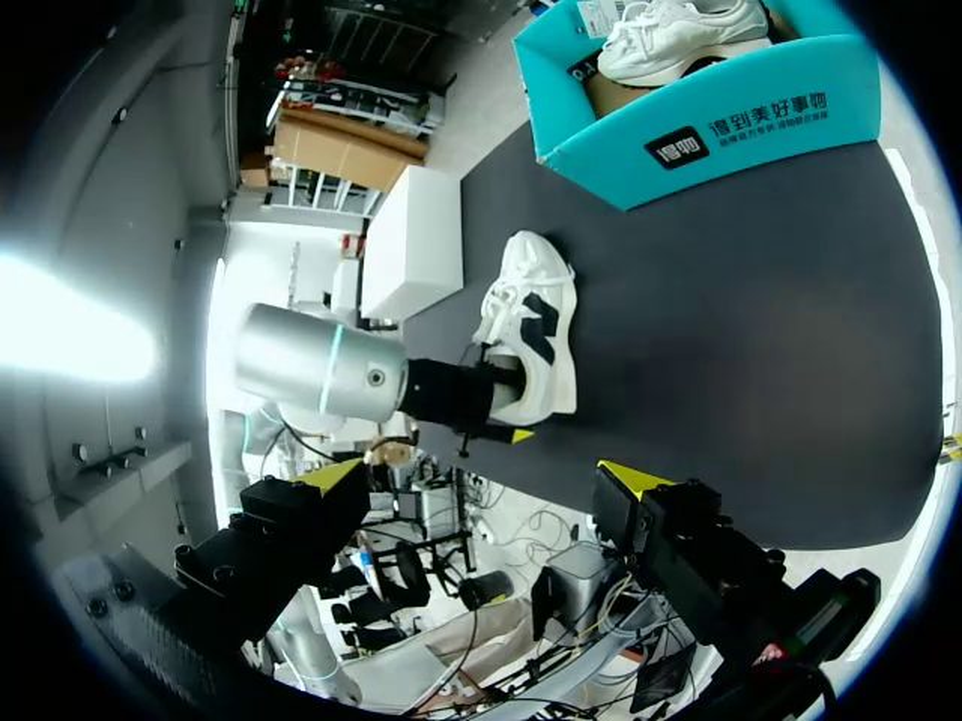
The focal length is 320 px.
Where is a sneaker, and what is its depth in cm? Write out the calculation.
Position in the image: (529, 304)
Endpoints: (478, 328), (568, 328)
Apparent size = 568 − 478 = 90 px
Real size ≈ 12.6 cm
Depth = focal length × real size / apparent size = 320 × 12.6 / 90 = 44.8 cm
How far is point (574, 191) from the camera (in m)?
0.430
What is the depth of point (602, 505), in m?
0.099
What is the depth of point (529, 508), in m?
1.587
